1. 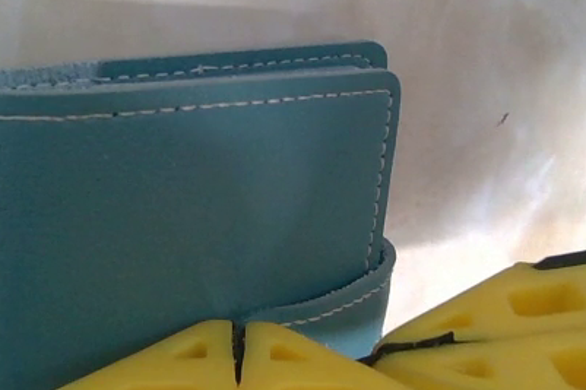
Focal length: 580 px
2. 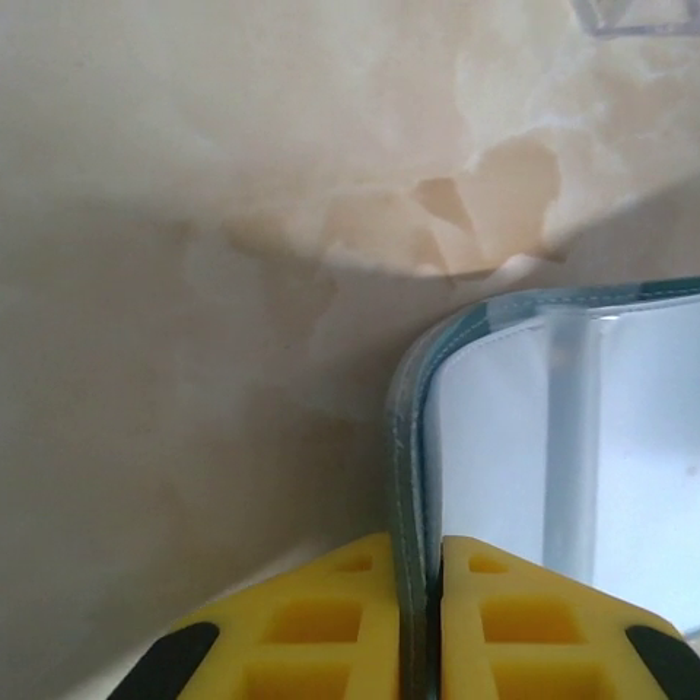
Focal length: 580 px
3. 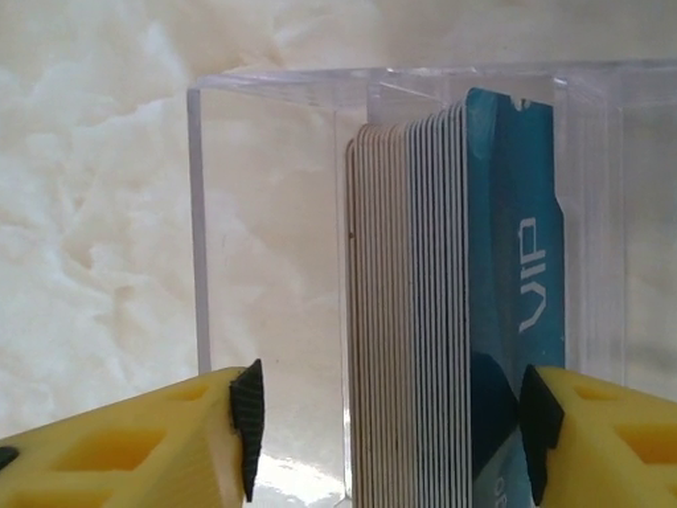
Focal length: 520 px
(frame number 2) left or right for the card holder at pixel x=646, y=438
right
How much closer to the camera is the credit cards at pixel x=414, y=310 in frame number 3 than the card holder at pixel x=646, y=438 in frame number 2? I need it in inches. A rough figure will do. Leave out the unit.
2
